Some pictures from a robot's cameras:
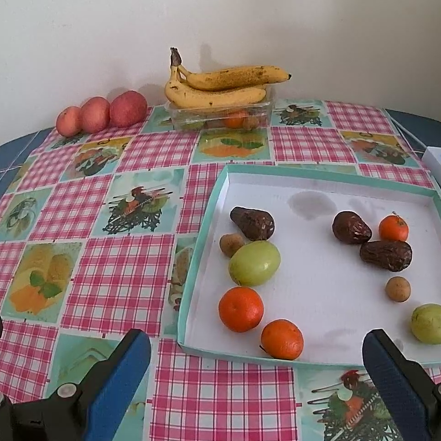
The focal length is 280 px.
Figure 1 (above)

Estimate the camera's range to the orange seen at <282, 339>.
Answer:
Depth: 0.211 m.
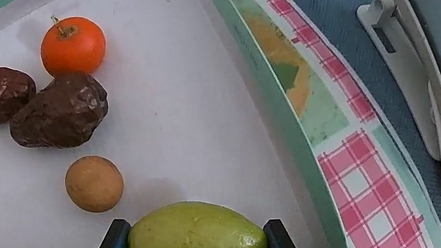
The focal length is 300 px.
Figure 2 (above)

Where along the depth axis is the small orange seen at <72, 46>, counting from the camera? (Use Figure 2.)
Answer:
Approximately 0.131 m.
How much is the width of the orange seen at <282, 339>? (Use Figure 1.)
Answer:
0.035 m, roughly.
